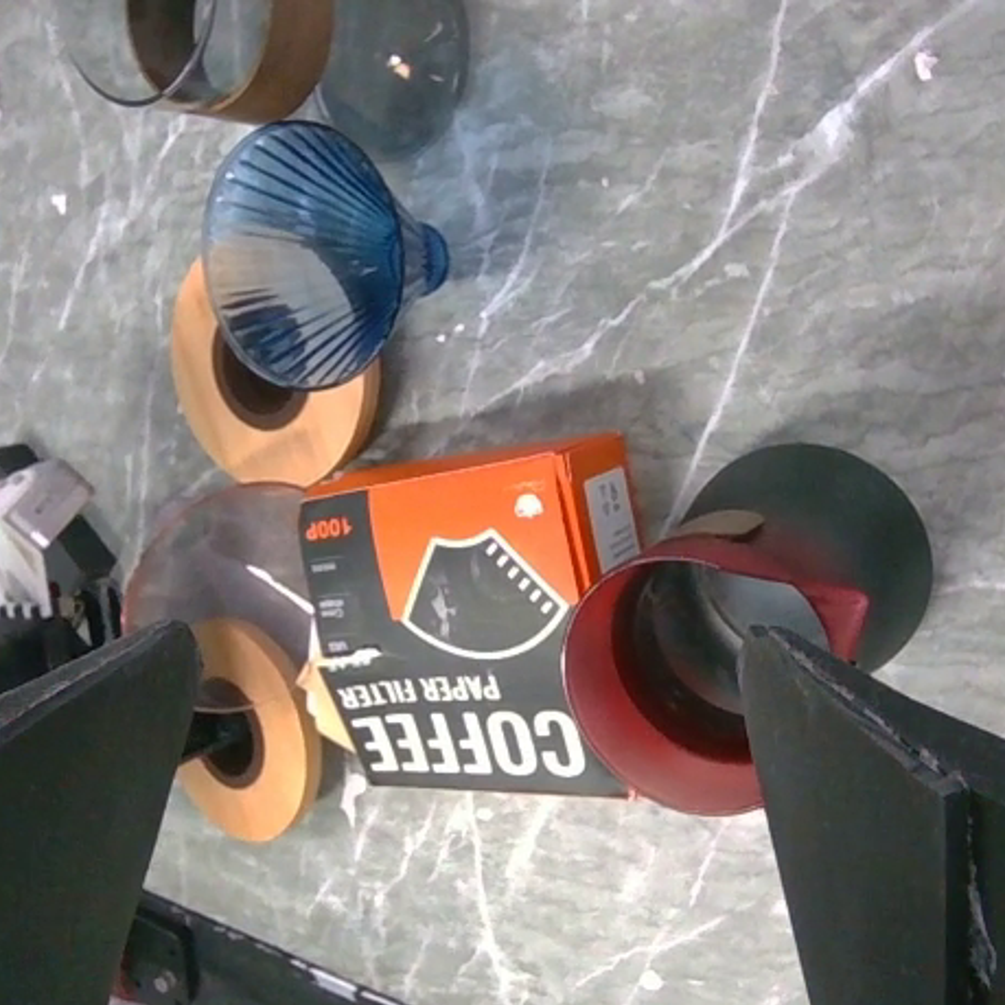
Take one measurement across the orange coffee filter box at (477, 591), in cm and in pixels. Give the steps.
Actual size: about 13.6 cm
Edge pixels: (457, 455), (508, 789)
Apparent size = sqrt((508 - 457)^2 + (789 - 455)^2) = 338 px
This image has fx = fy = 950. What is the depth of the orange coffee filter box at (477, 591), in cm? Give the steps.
Distance = focal length * actual size / apparent size = 950 * 13.6 / 338 = 38.2 cm
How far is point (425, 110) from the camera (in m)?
0.385
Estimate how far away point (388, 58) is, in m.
0.353
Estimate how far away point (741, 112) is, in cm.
33.3
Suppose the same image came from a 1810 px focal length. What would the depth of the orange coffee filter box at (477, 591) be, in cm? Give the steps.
Distance = focal length * actual size / apparent size = 1810 * 13.6 / 338 = 72.8 cm
